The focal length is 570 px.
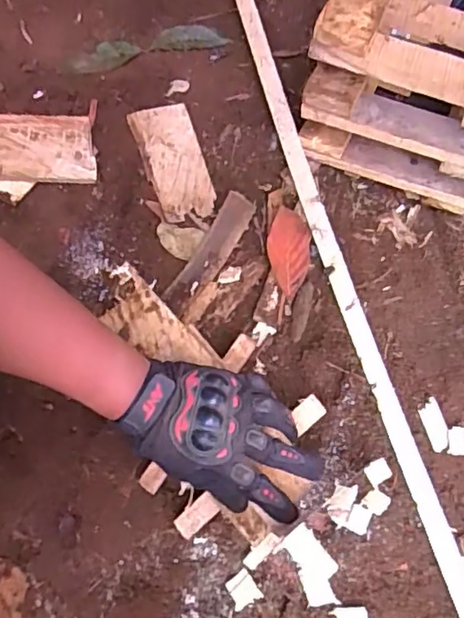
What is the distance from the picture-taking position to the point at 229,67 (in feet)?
2.63

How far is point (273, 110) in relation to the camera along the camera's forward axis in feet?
2.47

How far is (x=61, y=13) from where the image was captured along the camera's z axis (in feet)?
2.63

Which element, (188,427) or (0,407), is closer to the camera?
(188,427)

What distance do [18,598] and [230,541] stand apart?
8.17 inches

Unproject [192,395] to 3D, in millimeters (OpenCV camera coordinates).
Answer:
(-34, 78, 522)

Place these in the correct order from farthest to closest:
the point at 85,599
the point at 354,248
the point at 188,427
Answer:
the point at 354,248 → the point at 85,599 → the point at 188,427

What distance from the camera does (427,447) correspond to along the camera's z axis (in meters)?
0.63

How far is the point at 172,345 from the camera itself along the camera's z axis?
1.945ft

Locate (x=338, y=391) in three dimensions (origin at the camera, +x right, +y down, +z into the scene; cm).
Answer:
(12.3, 9.4, 64.7)

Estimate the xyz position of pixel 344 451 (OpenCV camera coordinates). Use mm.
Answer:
(128, 161, 635)

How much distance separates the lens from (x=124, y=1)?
2.690 feet

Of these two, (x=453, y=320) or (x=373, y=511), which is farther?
(x=453, y=320)

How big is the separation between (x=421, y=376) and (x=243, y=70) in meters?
0.48

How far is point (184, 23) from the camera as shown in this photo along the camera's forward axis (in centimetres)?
81.3

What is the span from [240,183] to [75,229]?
0.703ft

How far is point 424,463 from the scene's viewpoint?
624 millimetres

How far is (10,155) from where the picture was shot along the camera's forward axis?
2.341 ft

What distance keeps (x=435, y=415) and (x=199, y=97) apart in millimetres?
523

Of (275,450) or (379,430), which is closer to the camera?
(275,450)

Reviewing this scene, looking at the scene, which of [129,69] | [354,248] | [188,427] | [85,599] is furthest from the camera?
[129,69]

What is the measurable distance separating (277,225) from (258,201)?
0.07 m

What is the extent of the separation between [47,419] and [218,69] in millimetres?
515
